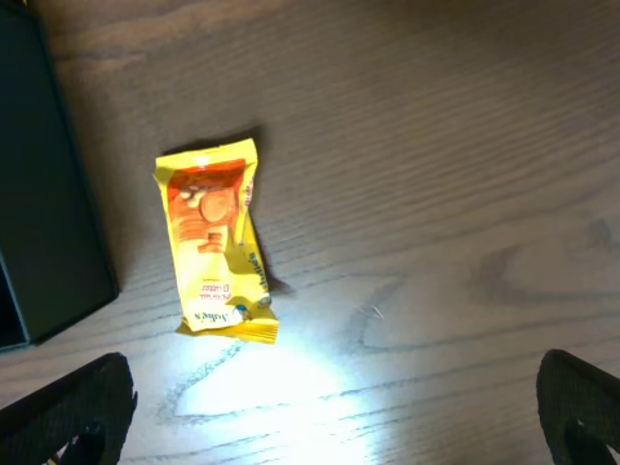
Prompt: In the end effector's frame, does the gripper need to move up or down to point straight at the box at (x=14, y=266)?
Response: Down

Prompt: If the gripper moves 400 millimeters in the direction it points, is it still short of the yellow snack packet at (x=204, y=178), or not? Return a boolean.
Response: False

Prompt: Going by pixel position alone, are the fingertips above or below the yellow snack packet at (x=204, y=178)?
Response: Below

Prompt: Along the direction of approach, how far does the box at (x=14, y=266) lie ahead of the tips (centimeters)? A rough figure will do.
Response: 10 centimeters

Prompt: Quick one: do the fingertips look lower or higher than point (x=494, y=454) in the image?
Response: Higher

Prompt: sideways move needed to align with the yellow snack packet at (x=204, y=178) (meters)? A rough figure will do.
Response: Left: 0.07 meters

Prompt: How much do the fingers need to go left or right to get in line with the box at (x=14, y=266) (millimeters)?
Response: Left: 148 millimeters

